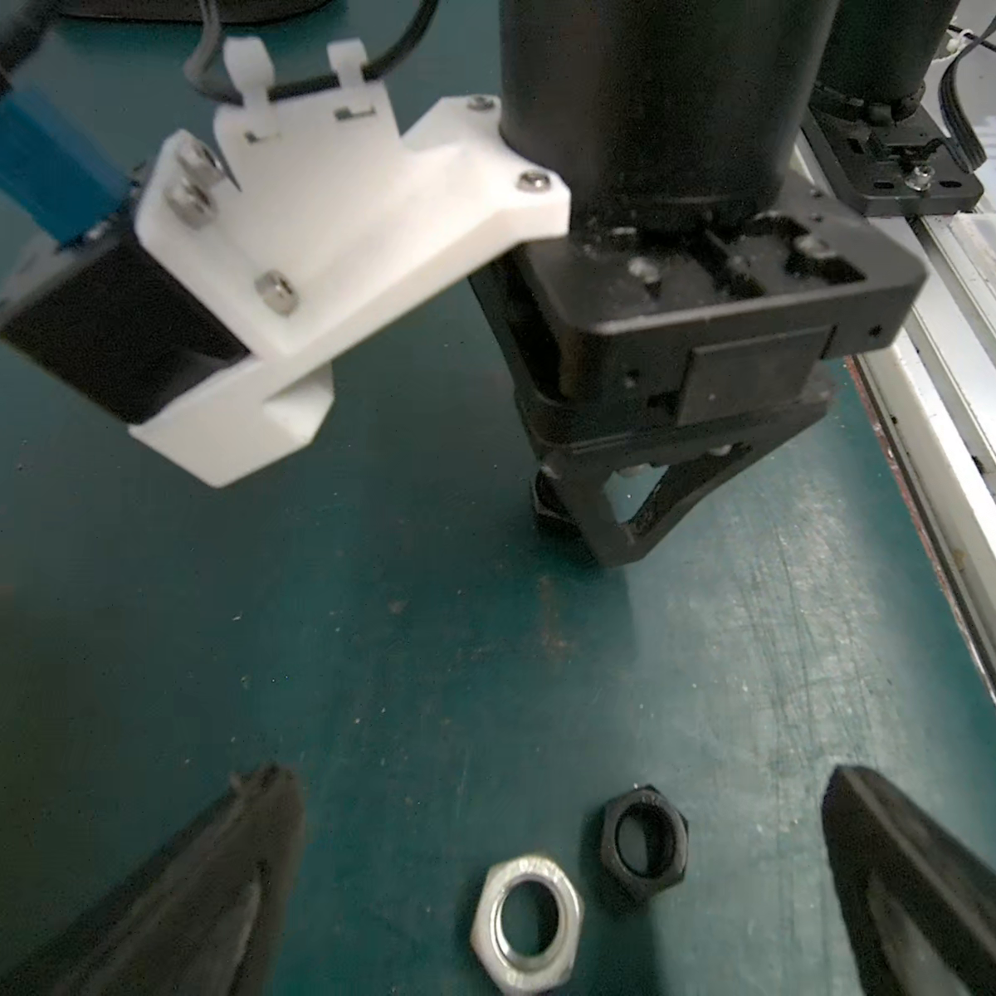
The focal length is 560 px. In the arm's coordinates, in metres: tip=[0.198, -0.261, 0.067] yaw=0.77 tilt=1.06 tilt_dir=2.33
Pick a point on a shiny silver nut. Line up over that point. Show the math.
Shiny silver nut: pixel (508, 959)
Going straight down, the gripper lands at: (560, 827)
Offset right in the picture ≈ -0.012 m
Offset up in the picture ≈ -0.025 m
Picture right, in the arm's axes = (cos(yaw), sin(yaw)) = (cos(0.77), sin(0.77)) = (0.718, 0.696)
Picture up, in the arm's axes = (-sin(yaw), cos(yaw)) = (-0.696, 0.718)
Move = offset right × picture right + offset up × picture up = -0.012 × (0.718, 0.696) + (-0.025) × (-0.696, 0.718) = (0.009, -0.026) m
Goal = tip + move = (0.198, -0.261) + (0.009, -0.026) = (0.207, -0.287) m
Length of the move = √(0.009² + (-0.026)²) = 0.028 m
Lined up already (within 0.02 m)? 0.028 ≥ 0.02, so no
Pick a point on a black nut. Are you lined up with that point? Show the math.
Black nut: pixel (641, 803)
Going straight down, the gripper lands at: (560, 827)
Offset right in the picture ≈ 0.020 m
Offset up in the picture ≈ 0.003 m
Picture right, in the arm's axes = (cos(yaw), sin(yaw)) = (cos(0.77), sin(0.77)) = (0.718, 0.696)
Picture up, in the arm's axes = (-sin(yaw), cos(yaw)) = (-0.696, 0.718)
Move = offset right × picture right + offset up × picture up = 0.020 × (0.718, 0.696) + 0.003 × (-0.696, 0.718) = (0.012, 0.016) m
Goal = tip + move = (0.198, -0.261) + (0.012, 0.016) = (0.210, -0.245) m
Length of the move = √(0.012² + 0.016²) = 0.02000 m
Lined up (within 0.02 m)? 0.02000 ≥ 0.02, so no
